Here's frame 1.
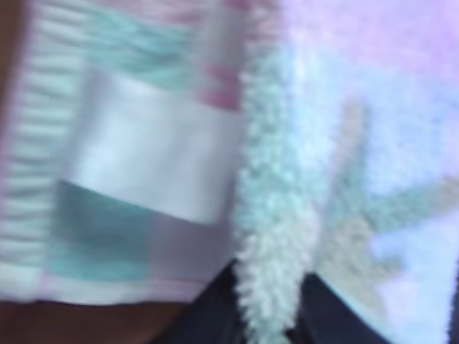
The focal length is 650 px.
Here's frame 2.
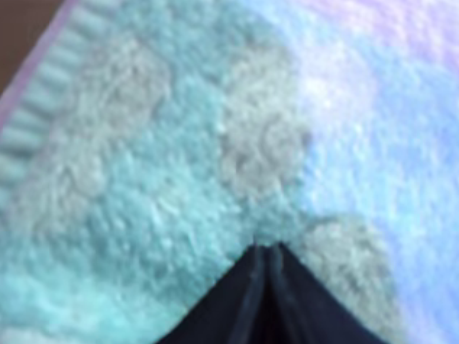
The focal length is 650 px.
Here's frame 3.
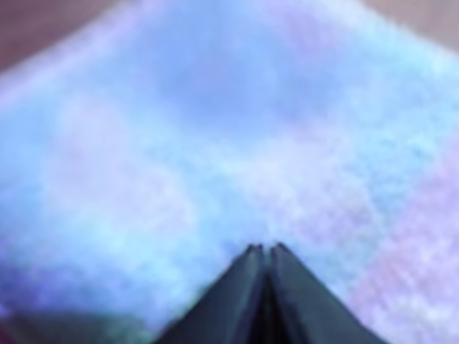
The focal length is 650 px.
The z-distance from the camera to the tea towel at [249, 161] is 149mm.
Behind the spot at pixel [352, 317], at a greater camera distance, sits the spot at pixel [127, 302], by 24mm.
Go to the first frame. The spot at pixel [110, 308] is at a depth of 196mm.
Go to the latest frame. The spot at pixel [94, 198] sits 137mm from the camera.
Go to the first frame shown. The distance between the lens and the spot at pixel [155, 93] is 179mm.
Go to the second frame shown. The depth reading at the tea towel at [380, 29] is 136mm.
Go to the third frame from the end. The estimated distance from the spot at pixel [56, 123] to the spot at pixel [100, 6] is 34mm.
